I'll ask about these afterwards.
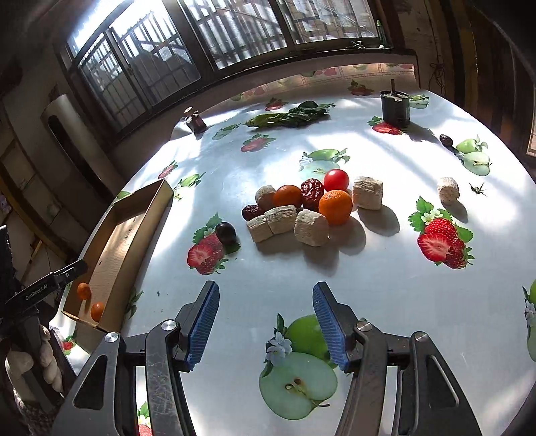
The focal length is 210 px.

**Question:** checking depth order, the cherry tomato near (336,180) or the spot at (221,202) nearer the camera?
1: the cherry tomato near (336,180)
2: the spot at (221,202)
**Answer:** 1: the cherry tomato near (336,180)

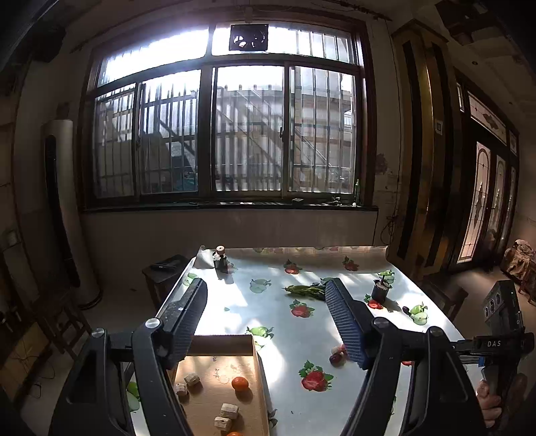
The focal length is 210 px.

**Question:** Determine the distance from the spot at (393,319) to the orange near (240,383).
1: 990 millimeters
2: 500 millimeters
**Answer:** 2: 500 millimeters

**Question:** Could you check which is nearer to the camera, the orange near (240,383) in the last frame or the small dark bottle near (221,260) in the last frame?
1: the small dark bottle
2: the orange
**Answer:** 2: the orange

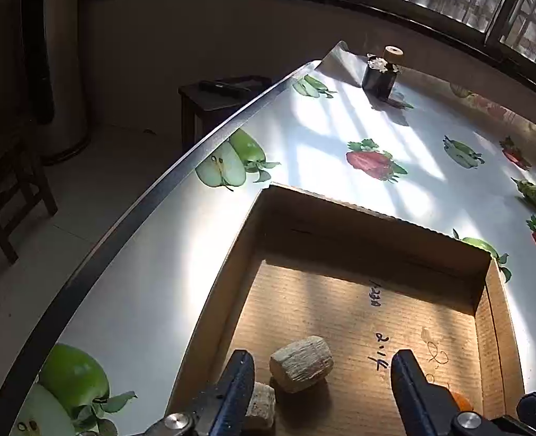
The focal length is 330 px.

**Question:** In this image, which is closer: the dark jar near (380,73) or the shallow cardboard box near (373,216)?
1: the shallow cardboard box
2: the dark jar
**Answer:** 1: the shallow cardboard box

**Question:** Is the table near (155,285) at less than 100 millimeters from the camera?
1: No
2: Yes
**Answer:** 1: No

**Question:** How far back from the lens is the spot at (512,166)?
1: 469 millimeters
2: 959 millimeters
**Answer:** 1: 469 millimeters

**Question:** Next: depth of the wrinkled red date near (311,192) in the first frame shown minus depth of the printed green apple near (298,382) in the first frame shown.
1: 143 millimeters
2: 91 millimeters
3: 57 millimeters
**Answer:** 2: 91 millimeters

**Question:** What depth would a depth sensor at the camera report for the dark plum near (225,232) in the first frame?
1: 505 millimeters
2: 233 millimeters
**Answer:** 2: 233 millimeters

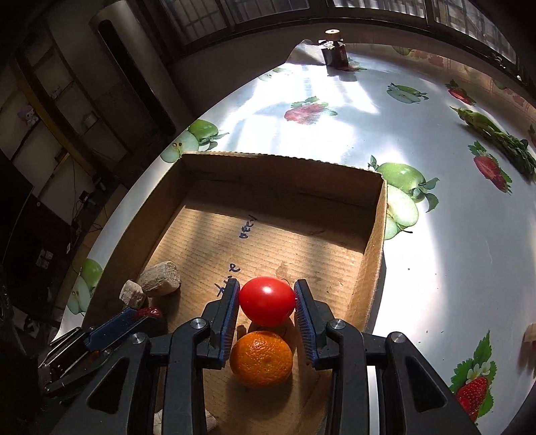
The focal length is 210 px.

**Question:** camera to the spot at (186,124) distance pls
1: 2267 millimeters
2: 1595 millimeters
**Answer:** 2: 1595 millimeters

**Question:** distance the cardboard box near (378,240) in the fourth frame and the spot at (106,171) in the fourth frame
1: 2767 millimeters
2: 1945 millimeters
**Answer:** 2: 1945 millimeters

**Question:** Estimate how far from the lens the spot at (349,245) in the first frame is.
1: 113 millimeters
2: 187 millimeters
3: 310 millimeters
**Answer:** 2: 187 millimeters

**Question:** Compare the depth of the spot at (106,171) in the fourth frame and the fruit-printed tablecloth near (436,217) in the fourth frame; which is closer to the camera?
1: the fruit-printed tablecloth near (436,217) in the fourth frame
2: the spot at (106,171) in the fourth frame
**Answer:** 1: the fruit-printed tablecloth near (436,217) in the fourth frame

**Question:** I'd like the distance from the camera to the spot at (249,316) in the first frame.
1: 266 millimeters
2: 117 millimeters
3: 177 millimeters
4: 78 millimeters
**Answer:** 3: 177 millimeters

